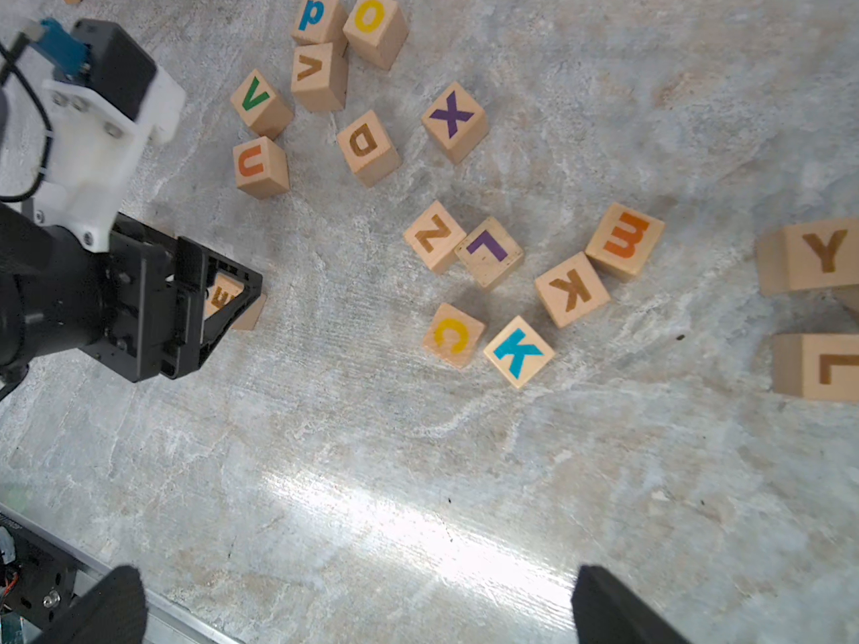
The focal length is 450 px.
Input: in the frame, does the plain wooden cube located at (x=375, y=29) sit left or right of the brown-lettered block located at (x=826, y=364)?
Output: left
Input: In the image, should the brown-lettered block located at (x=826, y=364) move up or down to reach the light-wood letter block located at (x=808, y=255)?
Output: up
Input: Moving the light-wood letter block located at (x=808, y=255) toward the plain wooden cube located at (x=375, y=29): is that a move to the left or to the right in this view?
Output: left
